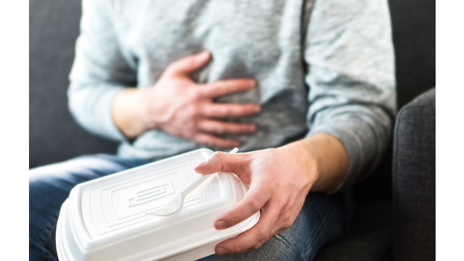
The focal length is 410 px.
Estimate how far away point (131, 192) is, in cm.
59.1
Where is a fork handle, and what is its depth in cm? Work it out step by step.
Pixel: (199, 180)
Opposite edges: (182, 195), (238, 148)
Span in the image = √((238 - 182)² + (195 - 148)²) = 73 px
Actual span ≈ 10.0 cm
Distance from the camera = focal length · actual span / span in the image = 410 · 10.0 / 73 = 56.2 cm
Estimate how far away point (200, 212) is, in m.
0.542
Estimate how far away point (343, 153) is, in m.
0.755
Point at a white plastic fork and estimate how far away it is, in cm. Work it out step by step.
Pixel: (182, 195)
Opposite edges: (158, 215), (237, 148)
Span in the image = √((237 - 158)² + (215 - 148)²) = 104 px
Actual span ≈ 13.8 cm
Distance from the camera = focal length · actual span / span in the image = 410 · 13.8 / 104 = 54.4 cm
